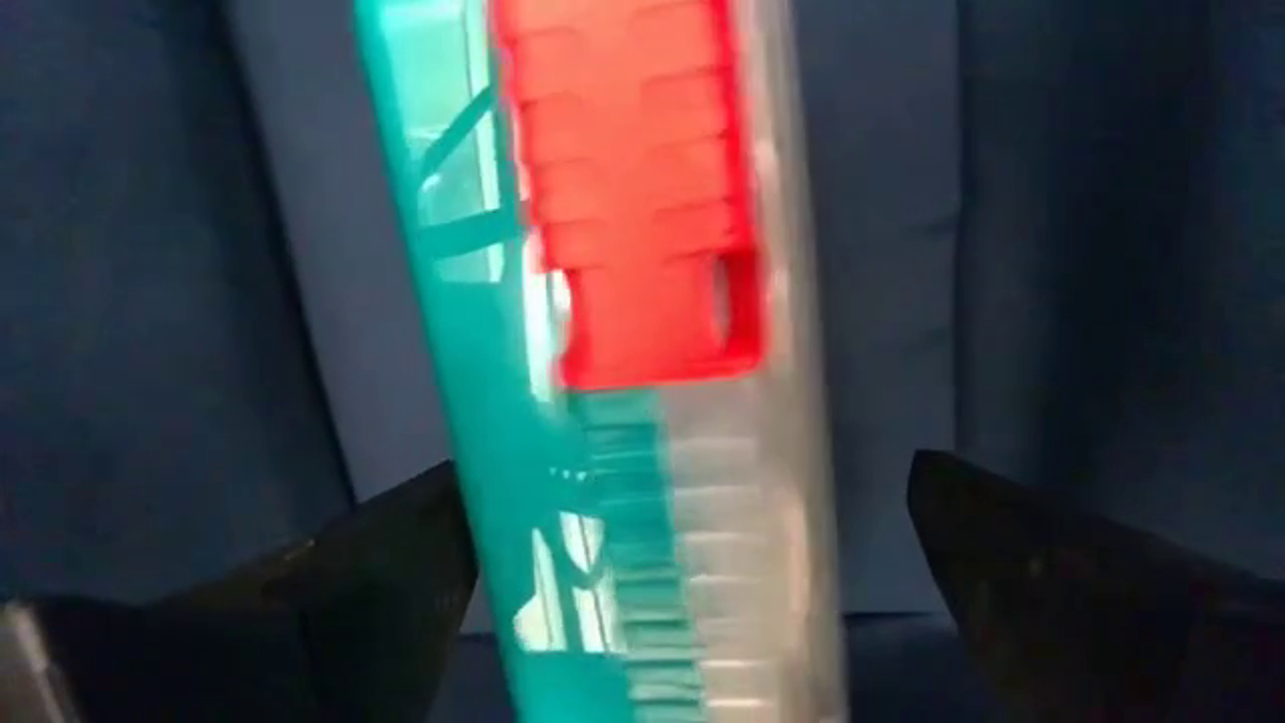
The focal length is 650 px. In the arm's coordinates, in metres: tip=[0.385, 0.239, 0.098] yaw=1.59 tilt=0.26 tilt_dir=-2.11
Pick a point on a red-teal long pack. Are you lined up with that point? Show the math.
Red-teal long pack: at (643, 342)
Spot straight below the gripper: (707, 481)
Offset right in the image ~ -0.002 m
Offset up in the image ~ 0.029 m
Image right, in the arm's axes = (cos(yaw), sin(yaw)) = (cos(1.59), sin(1.59)) = (-0.019, 1.000)
Image up, in the arm's axes = (-sin(yaw), cos(yaw)) = (-1.000, -0.019)
Move = offset right * image right + offset up * image up = -0.002 * (-0.019, 1.000) + 0.029 * (-1.000, -0.019) = (-0.029, -0.003) m
Target = tip + move = (0.385, 0.239) + (-0.029, -0.003) = (0.356, 0.236) m
Distance to move = sqrt((-0.029)**2 + (-0.003)**2) = 0.029 m
Lined up (within 0.02 m)? 0.029 >= 0.02, so no
